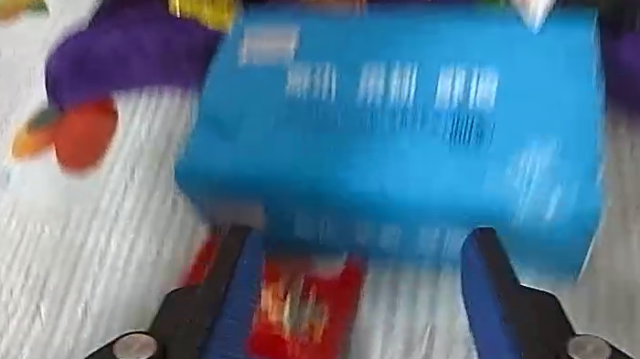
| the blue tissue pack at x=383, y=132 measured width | 10.0 cm |
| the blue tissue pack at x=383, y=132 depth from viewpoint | 19.2 cm |
